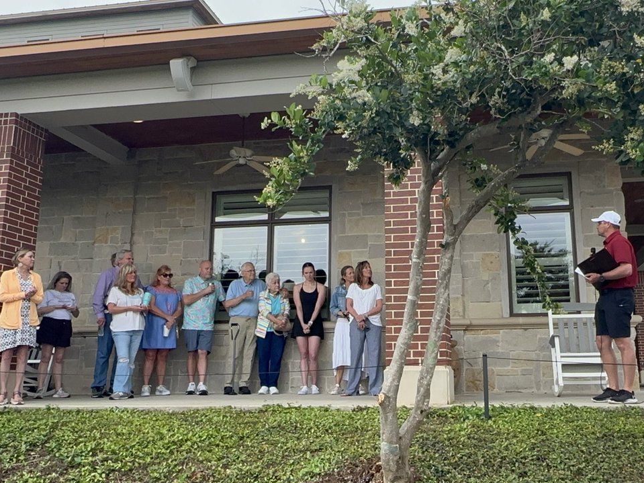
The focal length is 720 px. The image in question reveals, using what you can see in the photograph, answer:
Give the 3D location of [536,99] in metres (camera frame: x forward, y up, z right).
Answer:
(4.69, 0.93, 1.40)

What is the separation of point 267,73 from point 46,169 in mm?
5054

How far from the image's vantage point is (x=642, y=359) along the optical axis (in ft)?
60.2

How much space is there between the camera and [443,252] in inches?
192

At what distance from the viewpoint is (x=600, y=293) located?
270 inches

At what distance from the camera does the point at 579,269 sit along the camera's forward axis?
681cm

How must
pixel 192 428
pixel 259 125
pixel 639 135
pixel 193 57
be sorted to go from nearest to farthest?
1. pixel 639 135
2. pixel 192 428
3. pixel 193 57
4. pixel 259 125

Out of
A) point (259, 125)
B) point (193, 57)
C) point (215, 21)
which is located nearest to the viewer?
point (193, 57)

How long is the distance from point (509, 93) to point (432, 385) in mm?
3306

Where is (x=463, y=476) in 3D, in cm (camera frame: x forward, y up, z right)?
(484, -158, 95)

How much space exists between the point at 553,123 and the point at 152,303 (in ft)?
19.5

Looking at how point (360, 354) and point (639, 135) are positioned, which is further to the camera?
point (360, 354)

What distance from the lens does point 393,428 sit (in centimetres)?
462

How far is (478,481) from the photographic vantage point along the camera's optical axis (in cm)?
474

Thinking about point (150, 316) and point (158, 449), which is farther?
point (150, 316)

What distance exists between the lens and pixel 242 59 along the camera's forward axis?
26.5ft

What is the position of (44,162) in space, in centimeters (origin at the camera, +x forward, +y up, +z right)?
(1139, 124, -432)

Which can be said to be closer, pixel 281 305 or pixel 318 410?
pixel 318 410

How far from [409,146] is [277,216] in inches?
242

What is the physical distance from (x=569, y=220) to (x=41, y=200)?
789cm

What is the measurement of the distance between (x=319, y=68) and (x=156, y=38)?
177cm

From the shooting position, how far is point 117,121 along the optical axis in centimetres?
896

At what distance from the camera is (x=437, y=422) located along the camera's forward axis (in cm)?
610
